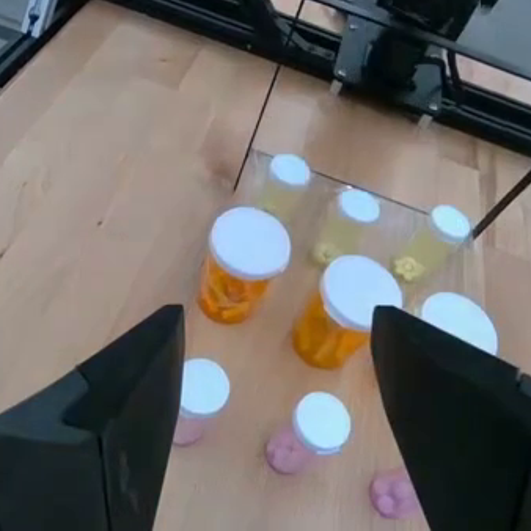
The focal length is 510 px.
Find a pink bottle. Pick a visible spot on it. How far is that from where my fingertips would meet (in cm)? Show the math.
Where the fingertips would meet: pixel (277, 334), depth ≈ 10.9 cm
Pink bottle: pixel (314, 435), depth ≈ 22.9 cm
Ahead = object depth − fingertip depth = 22.9 − 10.9 = 12.0 cm
Right of the fingertips ≈ 2.9 cm
Down from the fingertips ≈ 6.6 cm
Straight-line distance = √(ahead² + right² + down²) = √(12.0² + 2.9² + 6.6²) = 14.0 cm
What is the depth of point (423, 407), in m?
0.083
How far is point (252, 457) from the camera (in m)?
0.278
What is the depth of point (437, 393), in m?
0.078
